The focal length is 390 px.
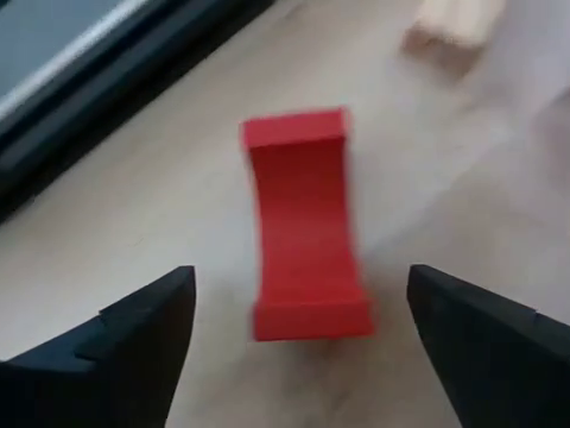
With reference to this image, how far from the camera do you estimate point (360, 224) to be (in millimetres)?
128

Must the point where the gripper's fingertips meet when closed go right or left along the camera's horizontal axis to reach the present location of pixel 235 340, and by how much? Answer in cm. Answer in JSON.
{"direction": "left", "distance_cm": 2.1}

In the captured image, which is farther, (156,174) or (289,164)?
(156,174)

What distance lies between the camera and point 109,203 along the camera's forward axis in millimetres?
139

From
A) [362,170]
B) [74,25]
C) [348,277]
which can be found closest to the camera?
[348,277]

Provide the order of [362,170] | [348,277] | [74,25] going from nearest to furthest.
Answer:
[348,277], [362,170], [74,25]

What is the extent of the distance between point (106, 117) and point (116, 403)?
0.363ft

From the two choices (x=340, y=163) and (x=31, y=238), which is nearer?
(x=340, y=163)

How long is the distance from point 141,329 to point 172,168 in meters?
0.08

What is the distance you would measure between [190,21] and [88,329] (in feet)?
0.38

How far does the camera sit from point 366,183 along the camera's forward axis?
0.13 metres

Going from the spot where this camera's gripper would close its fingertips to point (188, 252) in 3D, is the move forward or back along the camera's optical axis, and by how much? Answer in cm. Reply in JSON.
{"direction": "forward", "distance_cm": 2.2}

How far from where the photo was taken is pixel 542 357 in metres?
0.06

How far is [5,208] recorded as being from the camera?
139 mm

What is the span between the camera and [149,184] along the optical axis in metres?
0.14

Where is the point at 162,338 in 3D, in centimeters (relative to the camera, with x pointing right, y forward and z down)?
(-2.6, 8.0, 2.6)

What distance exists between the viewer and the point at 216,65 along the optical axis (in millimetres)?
145

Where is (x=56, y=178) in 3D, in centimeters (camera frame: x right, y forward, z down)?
(-8.8, 14.3, -1.3)

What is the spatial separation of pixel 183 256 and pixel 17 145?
0.07 m

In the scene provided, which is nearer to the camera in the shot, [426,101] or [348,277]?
[348,277]

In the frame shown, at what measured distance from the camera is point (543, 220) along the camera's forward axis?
0.12 m

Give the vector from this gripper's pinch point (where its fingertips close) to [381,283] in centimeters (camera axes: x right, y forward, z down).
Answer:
(2.6, 1.4, 0.2)

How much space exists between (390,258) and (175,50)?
106 millimetres

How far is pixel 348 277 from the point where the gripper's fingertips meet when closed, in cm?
1.3

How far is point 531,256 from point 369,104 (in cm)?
7.1

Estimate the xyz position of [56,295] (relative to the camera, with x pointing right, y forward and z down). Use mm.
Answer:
(-83, 134, 29)

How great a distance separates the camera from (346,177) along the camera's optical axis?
0.383 feet
